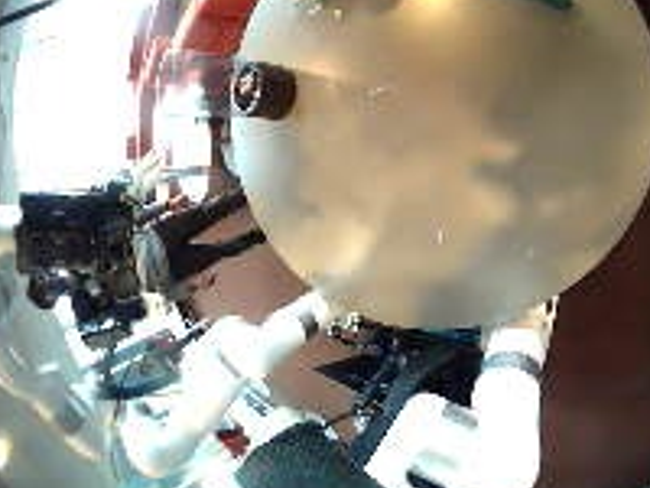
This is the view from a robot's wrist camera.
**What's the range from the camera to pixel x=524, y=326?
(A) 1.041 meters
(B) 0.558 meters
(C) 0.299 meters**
C

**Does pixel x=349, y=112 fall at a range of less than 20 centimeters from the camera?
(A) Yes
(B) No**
B

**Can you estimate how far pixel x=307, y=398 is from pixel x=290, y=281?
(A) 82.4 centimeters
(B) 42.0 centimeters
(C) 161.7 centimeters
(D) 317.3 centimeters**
C

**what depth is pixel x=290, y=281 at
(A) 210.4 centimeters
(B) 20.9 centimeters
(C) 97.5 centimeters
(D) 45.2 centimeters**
A

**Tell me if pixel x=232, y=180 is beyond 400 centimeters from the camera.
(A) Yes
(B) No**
B

